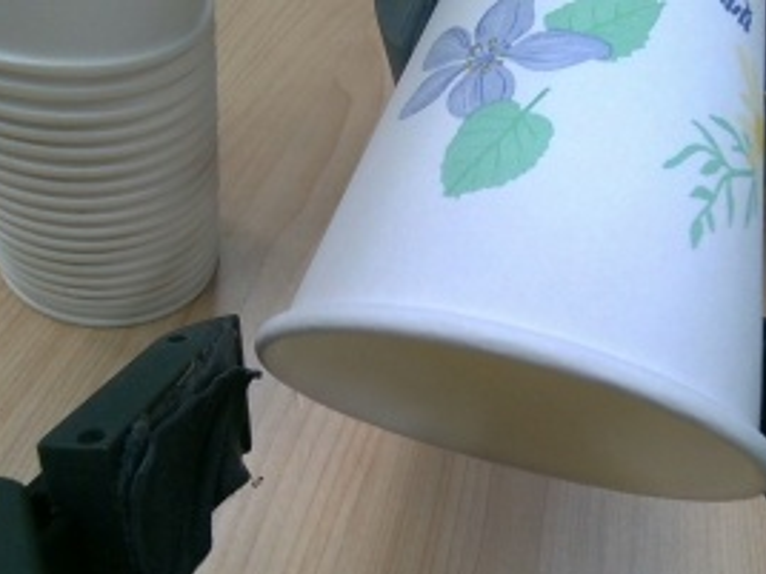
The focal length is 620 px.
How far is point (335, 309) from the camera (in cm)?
6.8
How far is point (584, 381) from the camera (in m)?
0.062
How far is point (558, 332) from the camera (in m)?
0.062
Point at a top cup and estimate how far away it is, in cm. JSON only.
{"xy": [41, 35], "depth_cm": 13.0}
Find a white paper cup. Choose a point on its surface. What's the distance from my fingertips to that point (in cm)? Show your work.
Where the fingertips would meet: pixel (486, 353), depth ~ 11.2 cm
White paper cup: pixel (521, 318), depth ~ 6.3 cm
Forward = object depth - fingertip depth = 6.3 - 11.2 = -4.9 cm
Right of the fingertips ~ -0.1 cm
Down from the fingertips ~ -0.4 cm
Total distance = sqrt(forward**2 + right**2 + down**2) = sqrt((-4.9)**2 + (-0.1)**2 + (-0.4)**2) = 4.9 cm
